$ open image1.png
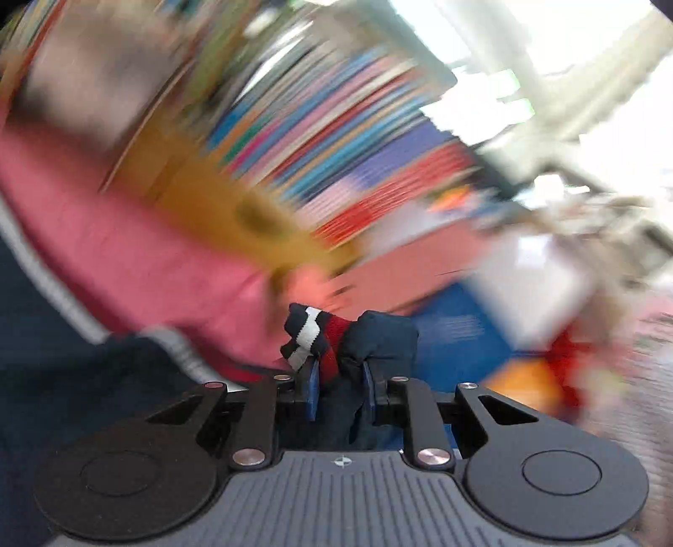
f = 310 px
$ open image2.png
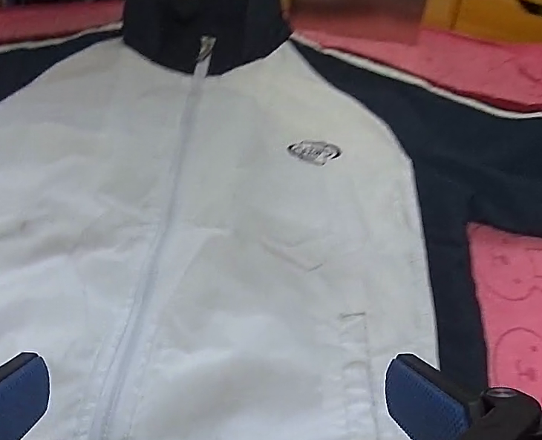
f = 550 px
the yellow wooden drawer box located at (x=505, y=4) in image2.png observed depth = 644 mm
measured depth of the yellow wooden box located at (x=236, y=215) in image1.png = 316 mm
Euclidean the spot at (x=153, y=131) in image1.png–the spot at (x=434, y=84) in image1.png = 341 mm
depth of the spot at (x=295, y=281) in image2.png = 371 mm
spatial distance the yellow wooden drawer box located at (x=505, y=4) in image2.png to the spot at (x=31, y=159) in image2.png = 599 mm
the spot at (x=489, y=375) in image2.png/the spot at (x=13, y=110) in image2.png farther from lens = The spot at (x=13, y=110) in image2.png
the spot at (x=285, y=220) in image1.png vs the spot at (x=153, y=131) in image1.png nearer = The spot at (x=153, y=131) in image1.png
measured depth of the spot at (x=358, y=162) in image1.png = 360 mm
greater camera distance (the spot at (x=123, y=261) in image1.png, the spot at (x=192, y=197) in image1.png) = The spot at (x=192, y=197) in image1.png
